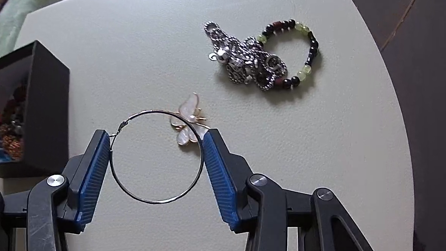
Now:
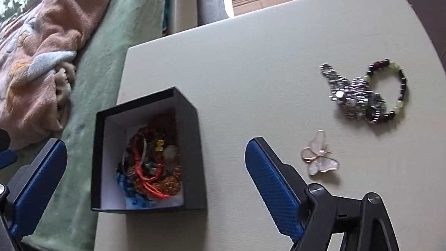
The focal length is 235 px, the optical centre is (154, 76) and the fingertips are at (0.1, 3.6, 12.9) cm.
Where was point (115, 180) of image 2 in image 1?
out of view
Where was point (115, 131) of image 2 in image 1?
out of view
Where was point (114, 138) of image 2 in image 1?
out of view
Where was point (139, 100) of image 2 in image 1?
[8, 56]
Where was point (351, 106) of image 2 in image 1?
[236, 67]
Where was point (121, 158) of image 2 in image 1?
out of view
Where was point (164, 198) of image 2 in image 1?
[18, 155]
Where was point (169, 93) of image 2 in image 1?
[31, 49]
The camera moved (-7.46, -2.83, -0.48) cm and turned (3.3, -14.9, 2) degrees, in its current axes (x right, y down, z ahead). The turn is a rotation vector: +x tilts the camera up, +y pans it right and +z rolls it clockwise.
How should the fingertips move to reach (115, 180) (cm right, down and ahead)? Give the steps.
Match in image 1: out of view, so can't triangulate
Estimated depth ~ 23.9 cm
Right of the camera ~ -4.4 cm
Down from the camera ~ 11.5 cm
Offset = (right, down, depth) - fingertips = (-4.4, 11.5, 23.9) - (0.1, 3.6, 12.9) = (-4.5, 7.9, 11.0) cm
Would the fingertips close on that exact spot? no
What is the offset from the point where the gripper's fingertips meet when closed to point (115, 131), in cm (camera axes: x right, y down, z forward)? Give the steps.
Match in image 1: out of view, so can't triangulate
Estimated depth ~ 27.6 cm
Right of the camera ~ -4.8 cm
Down from the camera ~ 6.6 cm
Offset = (right, down, depth) - fingertips = (-4.8, 6.6, 27.6) - (0.1, 3.6, 12.9) = (-4.9, 3.0, 14.7) cm
Would the fingertips close on that exact spot? no
